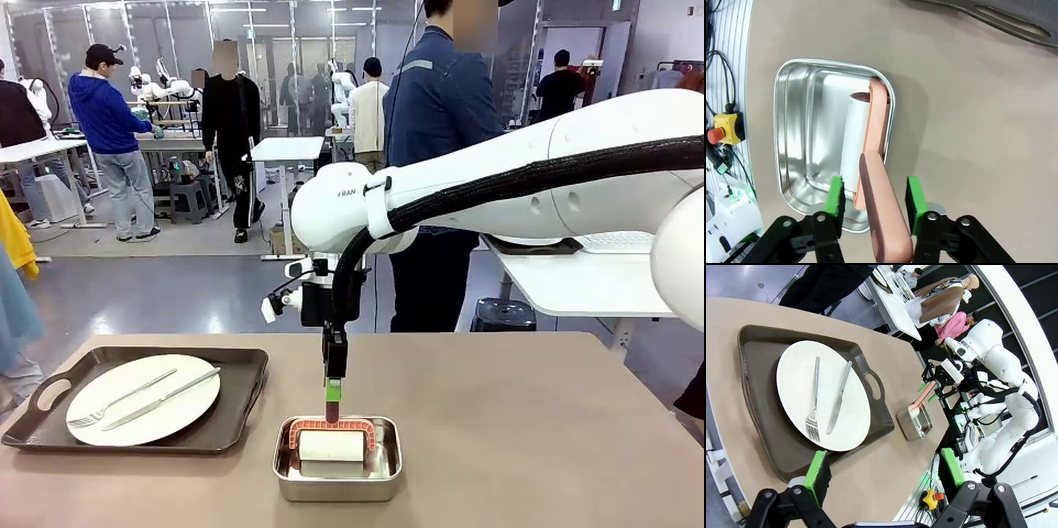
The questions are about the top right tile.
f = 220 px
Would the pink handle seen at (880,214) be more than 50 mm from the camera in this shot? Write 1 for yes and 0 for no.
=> 1
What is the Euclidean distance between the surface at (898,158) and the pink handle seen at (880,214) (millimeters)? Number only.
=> 140
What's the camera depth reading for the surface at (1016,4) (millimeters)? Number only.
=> 163
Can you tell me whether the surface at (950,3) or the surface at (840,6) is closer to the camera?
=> surface at (950,3)
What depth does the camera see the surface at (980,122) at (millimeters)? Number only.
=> 214
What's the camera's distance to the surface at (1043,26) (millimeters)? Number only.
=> 160
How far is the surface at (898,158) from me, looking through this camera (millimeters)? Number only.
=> 251
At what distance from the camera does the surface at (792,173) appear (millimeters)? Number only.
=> 262
